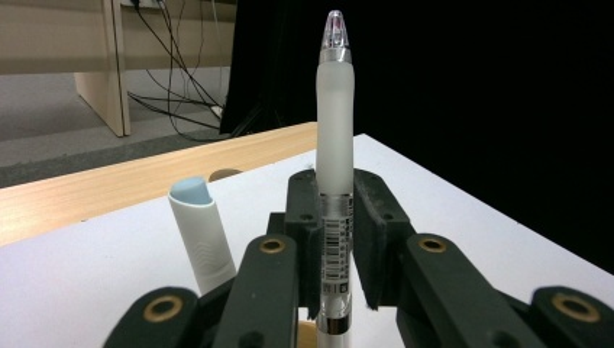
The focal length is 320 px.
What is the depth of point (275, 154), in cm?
44.9
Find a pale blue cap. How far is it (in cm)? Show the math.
Position in the image: (191, 192)
Endpoints: (170, 190), (206, 190)
Apparent span = 206 - 170 = 36 px
True span ~ 1.0 cm
Distance = focal length * true span / apparent span = 320 * 1.0 / 36 = 8.9 cm
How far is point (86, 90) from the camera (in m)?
1.748
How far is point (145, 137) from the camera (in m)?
1.664
